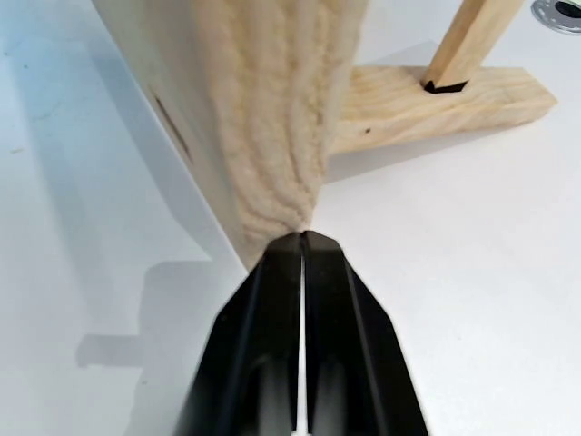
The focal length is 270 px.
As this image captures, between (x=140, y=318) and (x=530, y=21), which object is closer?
(x=140, y=318)

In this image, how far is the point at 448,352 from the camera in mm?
138

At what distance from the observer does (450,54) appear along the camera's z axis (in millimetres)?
145

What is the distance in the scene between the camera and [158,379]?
5.37 inches

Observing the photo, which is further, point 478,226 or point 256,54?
point 478,226

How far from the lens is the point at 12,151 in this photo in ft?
0.647

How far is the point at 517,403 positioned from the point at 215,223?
0.595 ft

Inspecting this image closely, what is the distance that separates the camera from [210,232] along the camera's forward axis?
16.7 cm

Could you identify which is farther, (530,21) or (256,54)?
(530,21)

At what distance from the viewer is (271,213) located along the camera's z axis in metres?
0.087

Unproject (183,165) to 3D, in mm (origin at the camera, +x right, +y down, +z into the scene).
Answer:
(-76, -44, 188)

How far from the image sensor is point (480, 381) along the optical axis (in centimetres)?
13.3

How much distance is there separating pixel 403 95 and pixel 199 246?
0.481 feet

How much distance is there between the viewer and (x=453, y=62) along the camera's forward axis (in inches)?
5.77

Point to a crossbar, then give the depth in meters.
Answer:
[445,101], 0.160 meters

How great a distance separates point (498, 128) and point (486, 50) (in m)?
0.069

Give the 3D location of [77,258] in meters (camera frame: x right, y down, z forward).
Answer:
(-0.127, 0.016, 0.161)

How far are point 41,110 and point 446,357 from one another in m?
0.325
